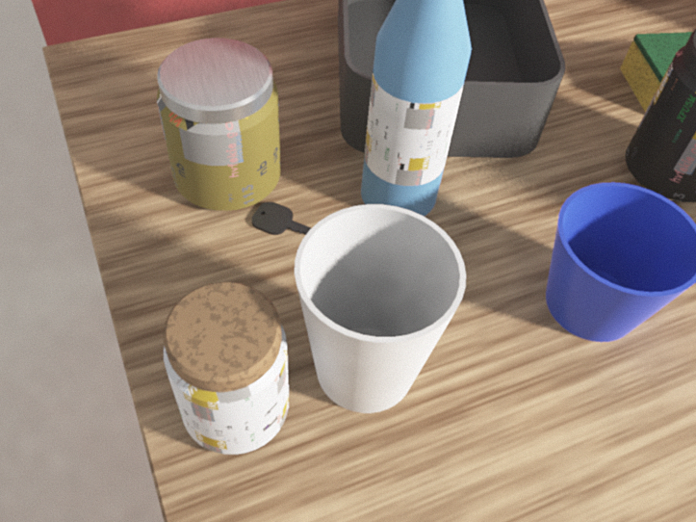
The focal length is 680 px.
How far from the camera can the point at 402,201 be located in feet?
1.67

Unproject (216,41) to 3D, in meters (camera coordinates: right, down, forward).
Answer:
(-0.093, -0.155, 0.483)

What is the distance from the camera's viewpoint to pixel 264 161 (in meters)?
0.50

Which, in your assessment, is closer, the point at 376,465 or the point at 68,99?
the point at 376,465

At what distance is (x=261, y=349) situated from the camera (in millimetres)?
344

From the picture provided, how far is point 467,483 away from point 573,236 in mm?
186

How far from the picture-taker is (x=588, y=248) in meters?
0.49

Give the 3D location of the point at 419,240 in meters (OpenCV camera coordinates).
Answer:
(0.041, -0.012, 0.392)

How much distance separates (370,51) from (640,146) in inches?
10.14

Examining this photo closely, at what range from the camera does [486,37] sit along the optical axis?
672 millimetres

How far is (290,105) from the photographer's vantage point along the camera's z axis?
60.0 cm

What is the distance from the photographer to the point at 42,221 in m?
1.52

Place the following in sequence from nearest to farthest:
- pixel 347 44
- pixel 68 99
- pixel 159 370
pixel 159 370, pixel 347 44, pixel 68 99

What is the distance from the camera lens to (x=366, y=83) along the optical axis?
0.52 m

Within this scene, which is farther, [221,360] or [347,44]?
[347,44]

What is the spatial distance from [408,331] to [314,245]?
0.330ft

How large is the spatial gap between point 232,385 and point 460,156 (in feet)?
1.03
